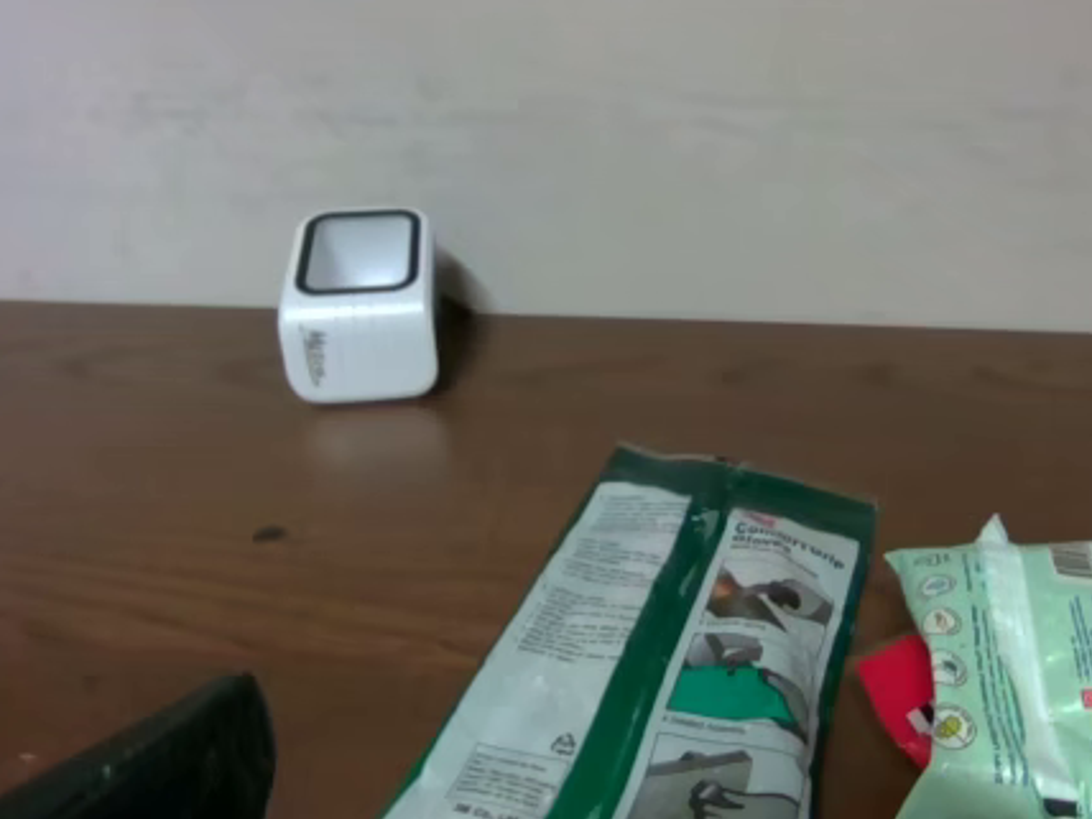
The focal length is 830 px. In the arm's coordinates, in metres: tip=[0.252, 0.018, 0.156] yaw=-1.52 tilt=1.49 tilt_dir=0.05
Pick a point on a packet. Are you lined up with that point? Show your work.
Packet: pixel (611, 784)
Going straight down, the gripper lands: below the picture
Offset right in the picture ≈ -0.022 m
Offset up in the picture ≈ 0.109 m
Picture right, in the arm's axes = (cos(yaw), sin(yaw)) = (cos(-1.52), sin(-1.52)) = (0.051, -0.999)
Picture up, in the arm's axes = (-sin(yaw), cos(yaw)) = (0.999, 0.051)
Move = offset right × picture right + offset up × picture up = -0.022 × (0.051, -0.999) + 0.109 × (0.999, 0.051) = (0.108, 0.028) m
New position = tip + move = (0.252, 0.018) + (0.108, 0.028) = (0.360, 0.046) m
Distance to move = √(0.108² + 0.028²) = 0.112 m
Lined up (within 0.02 m)? 0.112 ≥ 0.02, so no
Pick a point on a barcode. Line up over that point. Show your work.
Barcode: pixel (1075, 560)
Going straight down, the gripper lands: below the picture
Offset right in the picture ≈ 0.127 m
Offset up in the picture ≈ 0.148 m
Picture right, in the arm's axes = (cos(yaw), sin(yaw)) = (cos(-1.52), sin(-1.52)) = (0.051, -0.999)
Picture up, in the arm's axes = (-sin(yaw), cos(yaw)) = (0.999, 0.051)
Move = offset right × picture right + offset up × picture up = 0.127 × (0.051, -0.999) + 0.148 × (0.999, 0.051) = (0.154, -0.119) m
New position = tip + move = (0.252, 0.018) + (0.154, -0.119) = (0.406, -0.101) m
Distance to move = √(0.154² + (-0.119)²) = 0.195 m
Lined up before moving (within 0.02 m)? 0.195 ≥ 0.02, so no
